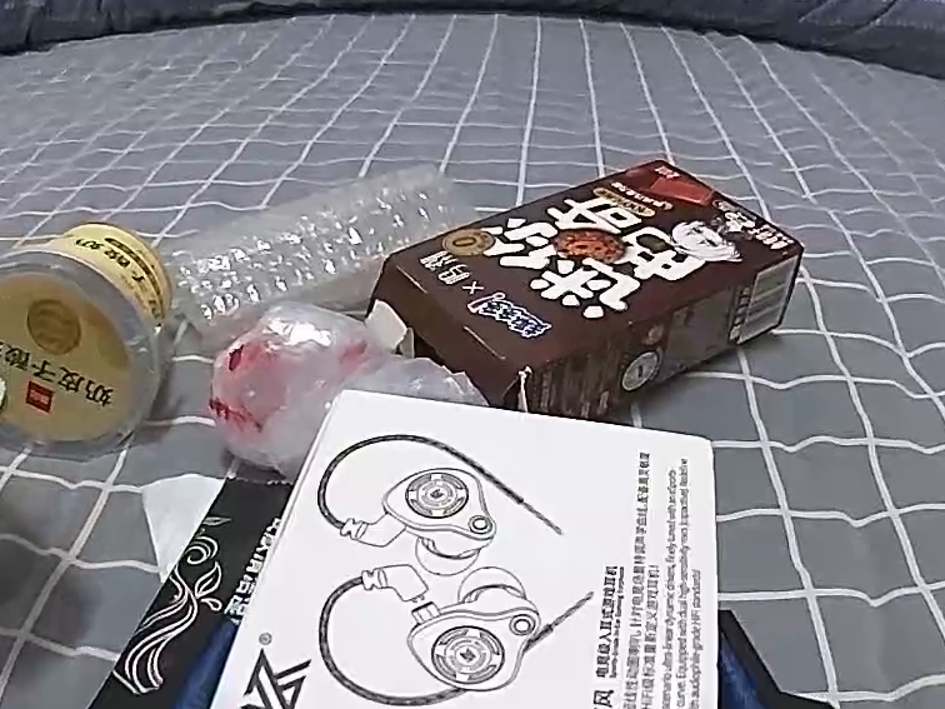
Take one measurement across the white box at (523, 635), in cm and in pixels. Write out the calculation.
Physical size ≈ 6.8 cm
Edges: (249, 601), (714, 659)
Apparent size = sqrt((714 - 249)^2 + (659 - 601)^2) = 469 px
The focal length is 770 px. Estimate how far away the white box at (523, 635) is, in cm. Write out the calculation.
Depth = focal length * physical size / apparent size = 770 * 6.8 / 469 = 11.2 cm
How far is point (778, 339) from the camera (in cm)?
32.7
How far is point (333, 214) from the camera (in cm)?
32.8
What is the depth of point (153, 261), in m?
0.284
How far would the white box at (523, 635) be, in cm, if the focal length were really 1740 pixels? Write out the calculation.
Depth = focal length * physical size / apparent size = 1740 * 6.8 / 469 = 25.2 cm
